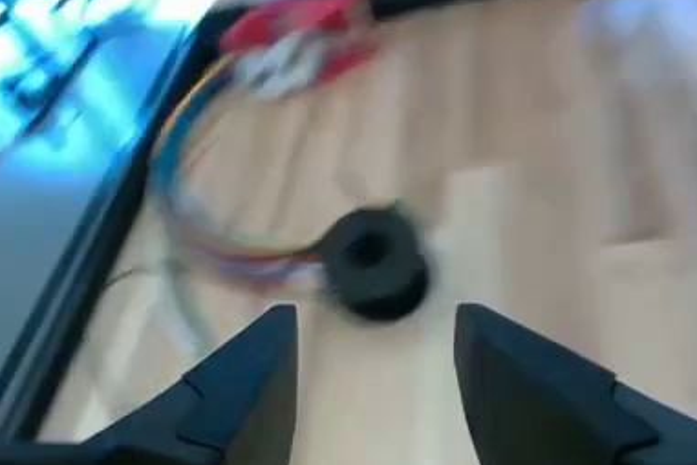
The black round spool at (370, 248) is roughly 5.8 centimetres across.
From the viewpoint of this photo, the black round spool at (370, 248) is 36.4 centimetres away.
